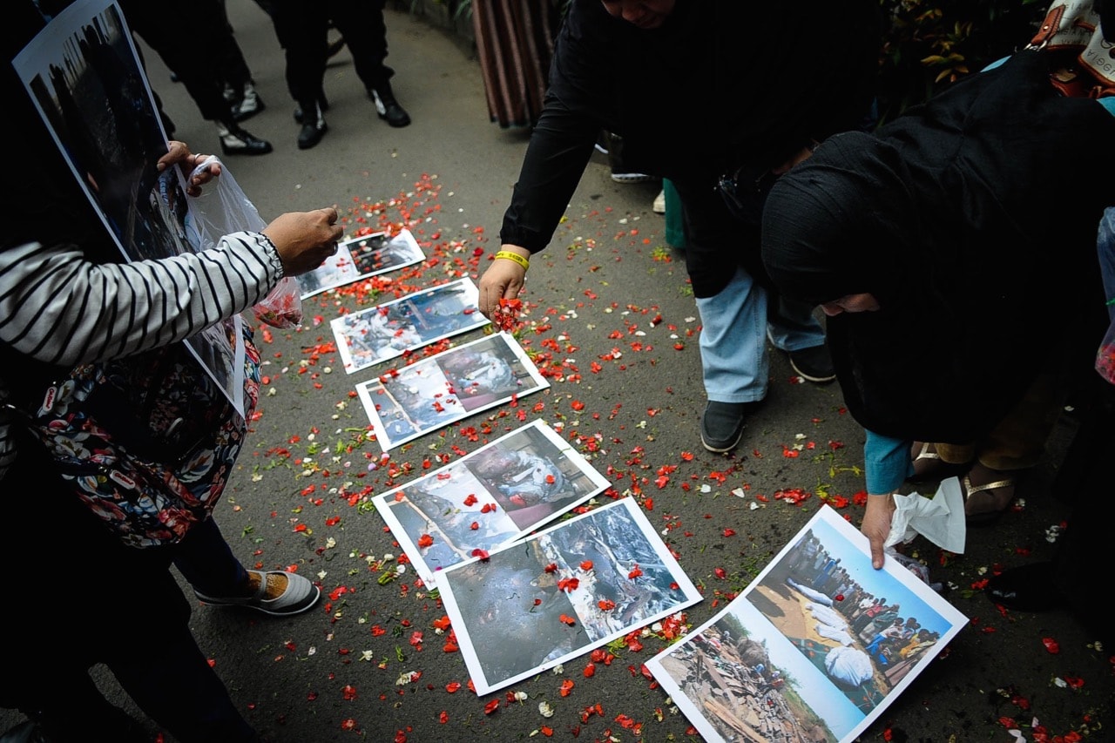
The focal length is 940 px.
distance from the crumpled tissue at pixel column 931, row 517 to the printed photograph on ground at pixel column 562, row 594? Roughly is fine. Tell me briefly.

About 2 feet.

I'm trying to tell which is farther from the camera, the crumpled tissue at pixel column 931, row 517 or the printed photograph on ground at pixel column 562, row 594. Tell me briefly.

The printed photograph on ground, I'd say.

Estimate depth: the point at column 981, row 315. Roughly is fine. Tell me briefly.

Depth: 4 feet.

